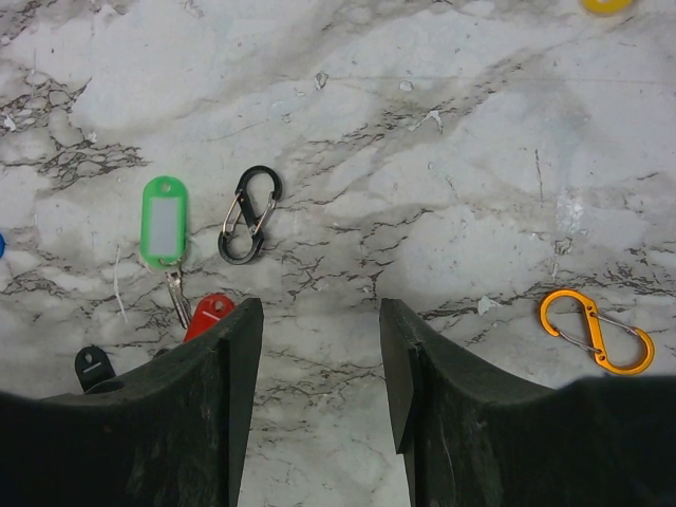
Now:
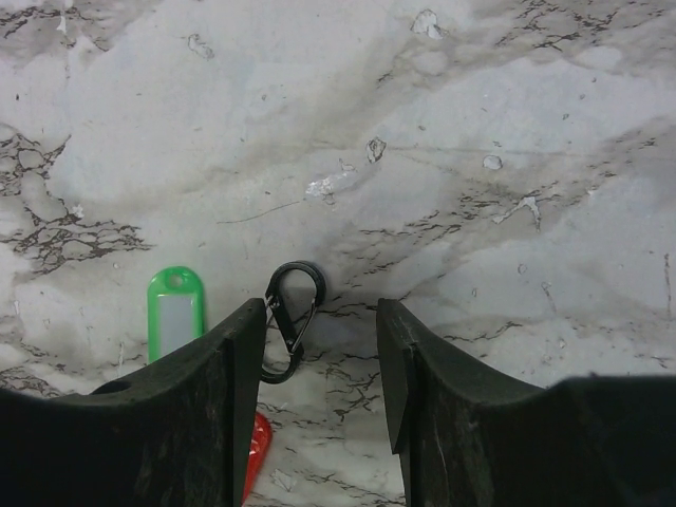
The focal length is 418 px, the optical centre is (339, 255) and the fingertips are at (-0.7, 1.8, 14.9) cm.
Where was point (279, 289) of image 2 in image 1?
[246, 190]
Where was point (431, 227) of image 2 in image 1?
[362, 136]
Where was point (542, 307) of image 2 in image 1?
[447, 196]
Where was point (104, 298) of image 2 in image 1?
[107, 207]
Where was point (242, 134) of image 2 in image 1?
[222, 73]
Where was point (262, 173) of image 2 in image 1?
[236, 101]
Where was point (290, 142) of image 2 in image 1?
[258, 77]
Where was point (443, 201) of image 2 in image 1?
[370, 116]
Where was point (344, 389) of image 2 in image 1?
[296, 272]
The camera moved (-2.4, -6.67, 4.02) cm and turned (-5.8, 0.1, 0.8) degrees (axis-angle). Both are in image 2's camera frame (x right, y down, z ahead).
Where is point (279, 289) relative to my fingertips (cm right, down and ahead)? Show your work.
In image 1: (246, 190)
Lens distortion: small
Corrected for the turn = (246, 190) rotated by (5.8, -0.1, -0.8) degrees = (242, 147)
Disparity in y = 147 - 289 = -142 px
Pixels from centre = 147 - 255 = -108 px
Depth = (focal length · move down - pixels from centre · move ahead) / disparity = (418 · (-6.67) - (-108) · 4.02) / (-142) = (-2788.06 - (-434.16)) / (-142) = -2353.9 / (-142) = 16.6 cm
Right of the camera = (x - centre x) · depth / focal length = (279 - 339) · 16.6 / 418 = -2.4 cm
Down from the camera = (y - centre y) · depth / focal length = (289 - 255) · 16.6 / 418 = 1.4 cm
From the fingertips = (right, down, depth) - fingertips = (-2.4, 1.4, 16.6) - (-0.7, 1.8, 14.9) = (-1.7, -0.4, 1.7) cm
Between the fingers? maybe
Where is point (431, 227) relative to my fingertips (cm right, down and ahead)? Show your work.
In image 1: (362, 136)
Lens distortion: small
Corrected for the turn = (362, 136) rotated by (5.8, -0.1, -0.8) degrees = (360, 88)
Disparity in y = 88 - 227 = -139 px
Pixels from centre = 88 - 255 = -167 px
Depth = (focal length · move down - pixels from centre · move ahead) / disparity = (418 · (-6.67) - (-167) · 4.02) / (-139) = (-2788.06 - (-671.34)) / (-139) = -2116.72 / (-139) = 15.2 cm
Right of the camera = (x - centre x) · depth / focal length = (431 - 339) · 15.2 / 418 = 3.3 cm
Down from the camera = (y - centre y) · depth / focal length = (227 - 255) · 15.2 / 418 = -1.0 cm
From the fingertips = (right, down, depth) - fingertips = (3.3, -1.0, 15.2) - (-0.7, 1.8, 14.9) = (4.0, -2.8, 0.3) cm
Between the fingers? no
